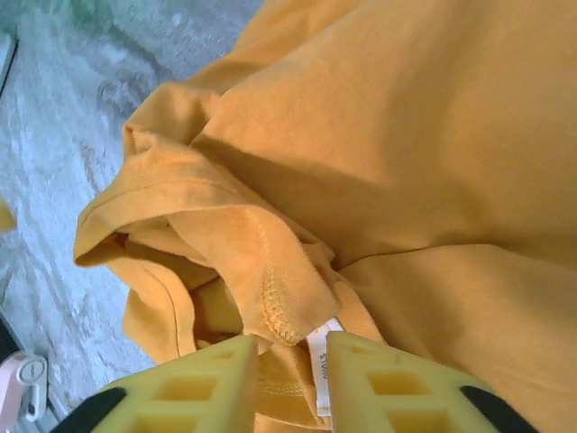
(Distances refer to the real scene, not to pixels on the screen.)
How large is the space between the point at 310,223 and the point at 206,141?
62 millimetres

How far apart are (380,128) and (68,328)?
1.142ft

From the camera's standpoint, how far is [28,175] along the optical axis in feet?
1.270

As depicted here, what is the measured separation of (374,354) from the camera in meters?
0.077

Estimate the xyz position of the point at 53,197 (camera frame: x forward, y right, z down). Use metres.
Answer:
(0.363, -0.246, -0.021)

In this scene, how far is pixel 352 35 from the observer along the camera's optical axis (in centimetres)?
14.3

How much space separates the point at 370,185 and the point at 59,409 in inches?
14.77

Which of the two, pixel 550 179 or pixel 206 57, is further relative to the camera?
pixel 206 57

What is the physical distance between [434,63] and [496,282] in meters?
0.091

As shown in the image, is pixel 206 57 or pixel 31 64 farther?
pixel 31 64

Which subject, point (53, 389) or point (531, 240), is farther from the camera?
point (53, 389)

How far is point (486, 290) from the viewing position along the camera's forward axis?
0.137 metres

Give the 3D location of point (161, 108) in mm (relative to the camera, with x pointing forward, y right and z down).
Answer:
(178, -65, -55)

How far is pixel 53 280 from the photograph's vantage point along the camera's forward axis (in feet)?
1.160

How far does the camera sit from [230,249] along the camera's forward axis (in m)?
0.159

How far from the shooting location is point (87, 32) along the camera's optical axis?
35.4cm

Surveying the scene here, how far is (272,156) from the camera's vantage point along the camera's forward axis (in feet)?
0.516
